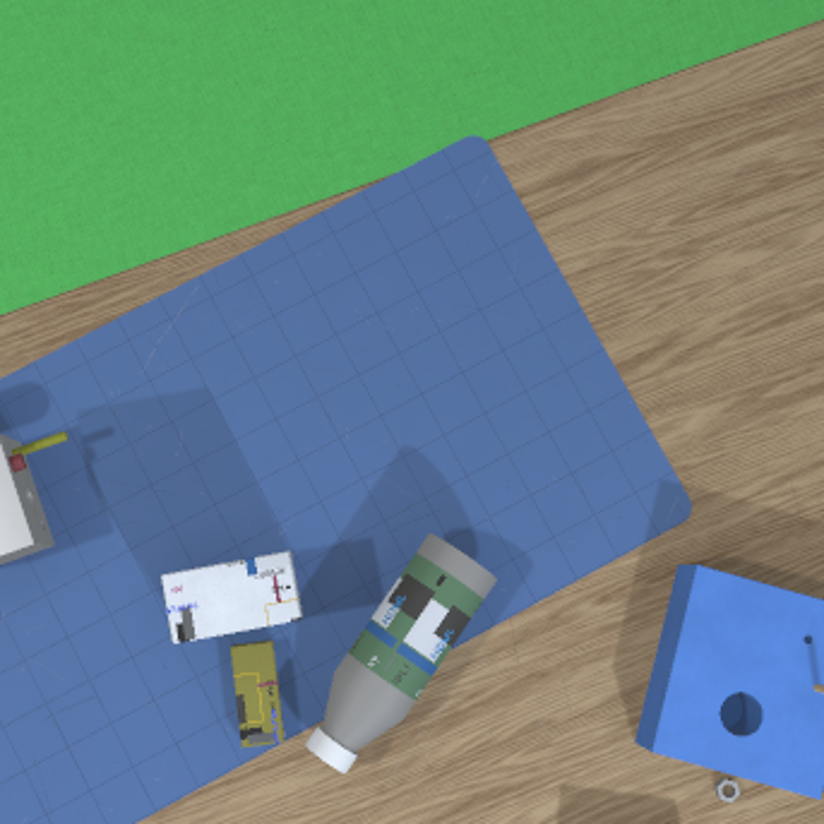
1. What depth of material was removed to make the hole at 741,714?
3.9cm.
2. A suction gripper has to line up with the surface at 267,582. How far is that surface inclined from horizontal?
0°.
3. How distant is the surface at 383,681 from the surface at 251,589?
9.8cm.
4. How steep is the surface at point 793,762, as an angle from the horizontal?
0°.
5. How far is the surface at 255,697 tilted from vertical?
90°.
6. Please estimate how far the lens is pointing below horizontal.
82°.
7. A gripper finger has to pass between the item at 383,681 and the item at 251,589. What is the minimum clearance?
3.5cm.
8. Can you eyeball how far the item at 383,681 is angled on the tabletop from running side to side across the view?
55°.
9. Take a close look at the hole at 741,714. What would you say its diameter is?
2.6cm.
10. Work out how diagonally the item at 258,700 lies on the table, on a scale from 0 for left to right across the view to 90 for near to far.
82°.
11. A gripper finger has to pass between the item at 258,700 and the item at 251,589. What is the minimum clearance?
1.0cm.
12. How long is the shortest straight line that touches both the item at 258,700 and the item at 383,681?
1.4cm.
